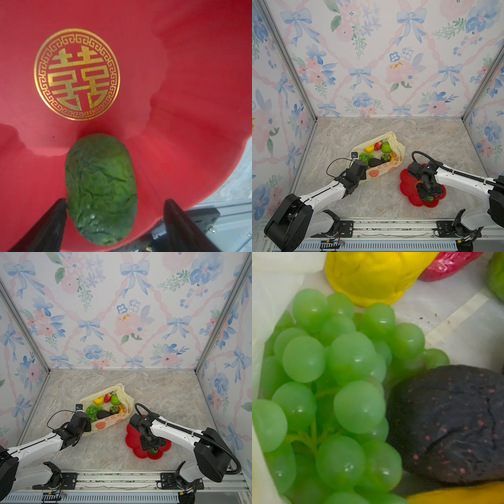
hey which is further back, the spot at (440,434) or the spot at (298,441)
spot at (440,434)
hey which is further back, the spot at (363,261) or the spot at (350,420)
spot at (363,261)
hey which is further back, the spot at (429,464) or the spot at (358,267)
spot at (358,267)
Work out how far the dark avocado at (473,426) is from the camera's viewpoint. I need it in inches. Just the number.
5.5
